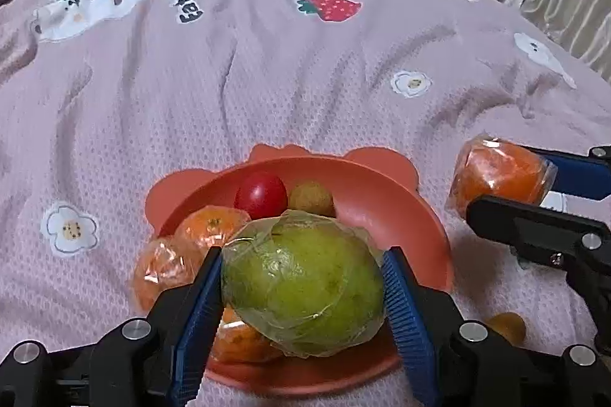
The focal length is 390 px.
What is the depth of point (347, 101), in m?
0.274
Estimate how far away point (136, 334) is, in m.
0.074
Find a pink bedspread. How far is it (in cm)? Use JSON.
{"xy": [178, 79], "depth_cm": 27.0}
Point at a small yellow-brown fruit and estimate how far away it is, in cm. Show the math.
Location: (310, 198)
Endpoints: (288, 193), (333, 202)
Apparent span = sqrt((333 - 288)^2 + (202 - 193)^2) = 46 px
Actual span ≈ 2.5 cm
Depth = focal length * actual span / apparent span = 390 * 2.5 / 46 = 21.2 cm
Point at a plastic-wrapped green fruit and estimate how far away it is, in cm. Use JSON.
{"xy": [301, 288], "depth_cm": 9.3}
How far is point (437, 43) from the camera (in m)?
0.335
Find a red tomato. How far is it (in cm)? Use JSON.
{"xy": [260, 192], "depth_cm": 20.7}
